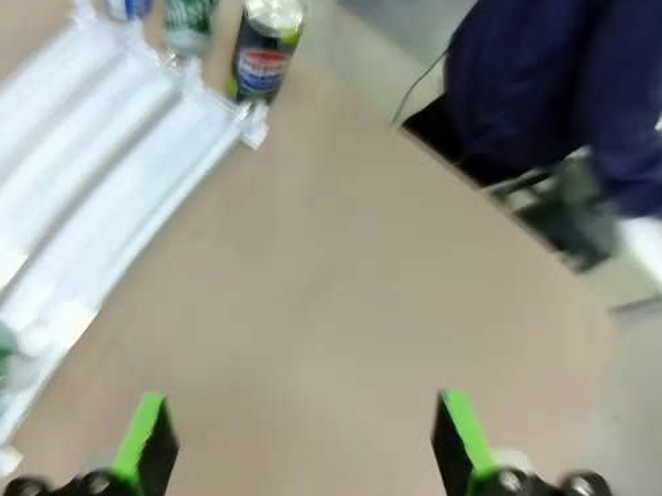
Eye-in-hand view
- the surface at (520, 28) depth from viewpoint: 591 mm
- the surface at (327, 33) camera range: 1638 mm
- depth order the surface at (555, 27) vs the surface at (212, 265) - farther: the surface at (555, 27)
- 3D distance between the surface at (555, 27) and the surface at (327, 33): 1253 mm
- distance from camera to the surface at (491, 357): 455 mm
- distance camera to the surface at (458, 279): 464 mm
